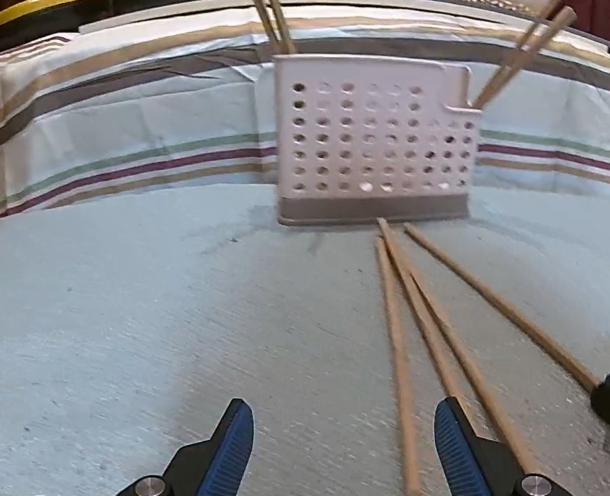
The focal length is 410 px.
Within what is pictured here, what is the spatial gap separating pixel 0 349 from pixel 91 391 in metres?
0.097

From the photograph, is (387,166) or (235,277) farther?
(387,166)

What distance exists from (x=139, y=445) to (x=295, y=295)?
13.4 cm

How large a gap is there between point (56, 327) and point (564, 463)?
0.970 ft

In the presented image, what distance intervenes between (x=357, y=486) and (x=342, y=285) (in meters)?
0.145

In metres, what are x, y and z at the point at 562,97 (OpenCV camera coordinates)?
(0.366, -0.237, 0.487)

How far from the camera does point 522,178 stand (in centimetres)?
54.0

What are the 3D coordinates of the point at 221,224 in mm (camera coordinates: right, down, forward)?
(-73, -21, 355)

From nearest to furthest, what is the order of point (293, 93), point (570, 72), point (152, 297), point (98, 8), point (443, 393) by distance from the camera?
point (443, 393) → point (152, 297) → point (293, 93) → point (570, 72) → point (98, 8)

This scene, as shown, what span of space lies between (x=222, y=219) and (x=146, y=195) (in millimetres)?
134

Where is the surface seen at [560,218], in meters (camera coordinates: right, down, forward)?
(0.272, -0.041, 0.379)

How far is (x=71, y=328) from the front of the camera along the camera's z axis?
0.228m

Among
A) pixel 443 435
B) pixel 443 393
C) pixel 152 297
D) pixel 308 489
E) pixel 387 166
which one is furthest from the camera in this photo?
pixel 387 166

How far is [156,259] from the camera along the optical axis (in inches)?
12.03

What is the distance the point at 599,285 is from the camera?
258mm

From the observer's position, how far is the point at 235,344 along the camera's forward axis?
0.699ft

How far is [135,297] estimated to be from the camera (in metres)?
0.258

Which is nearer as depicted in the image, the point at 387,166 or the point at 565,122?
the point at 387,166

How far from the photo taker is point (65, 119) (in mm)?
507

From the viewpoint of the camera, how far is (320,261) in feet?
0.958

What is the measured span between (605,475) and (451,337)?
0.111 meters

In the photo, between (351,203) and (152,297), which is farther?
(351,203)

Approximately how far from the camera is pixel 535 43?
0.276 meters
